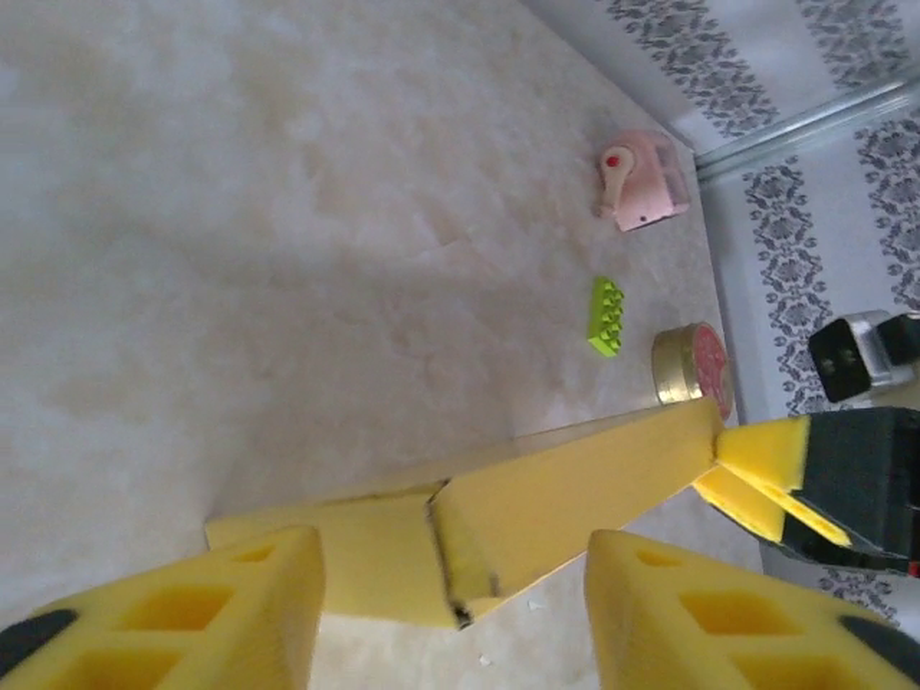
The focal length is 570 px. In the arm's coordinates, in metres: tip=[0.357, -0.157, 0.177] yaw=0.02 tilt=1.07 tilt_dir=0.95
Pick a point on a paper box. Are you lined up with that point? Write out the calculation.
Paper box: pixel (577, 495)
Going straight down, the gripper lands at: (113, 545)
Gap right in the picture: about 0.085 m
Gap up in the picture: about 0.016 m
Picture right, in the arm's axes = (cos(yaw), sin(yaw)) = (cos(0.02), sin(0.02)) = (1.000, 0.020)
Picture up, in the arm's axes = (-sin(yaw), cos(yaw)) = (-0.020, 1.000)
Move = gap right * picture right + gap up * picture up = 0.085 * (1.000, 0.020) + 0.016 * (-0.020, 1.000) = (0.085, 0.018) m
Goal = tip + move = (0.357, -0.157) + (0.085, 0.018) = (0.442, -0.139) m
Length of the move = sqrt(0.085^2 + 0.018^2) = 0.087 m
Lined up (within 0.02 m)? 0.087 >= 0.02, so no
